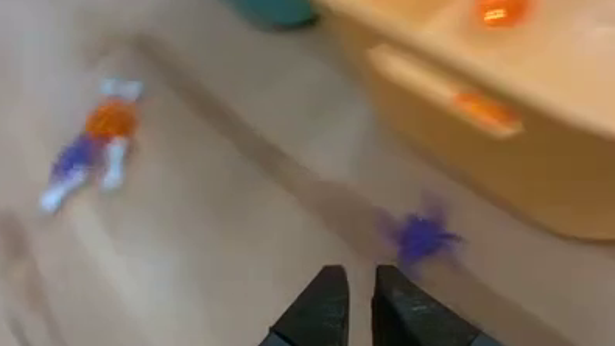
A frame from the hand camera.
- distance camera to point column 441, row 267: 0.172 m
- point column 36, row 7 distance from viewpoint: 0.338 m
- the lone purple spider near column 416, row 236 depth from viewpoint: 0.180 m
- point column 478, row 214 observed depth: 0.178 m
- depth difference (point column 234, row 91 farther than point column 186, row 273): 0.046 m
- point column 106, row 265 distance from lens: 0.211 m
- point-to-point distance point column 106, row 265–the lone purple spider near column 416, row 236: 0.128 m
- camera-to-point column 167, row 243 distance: 0.209 m
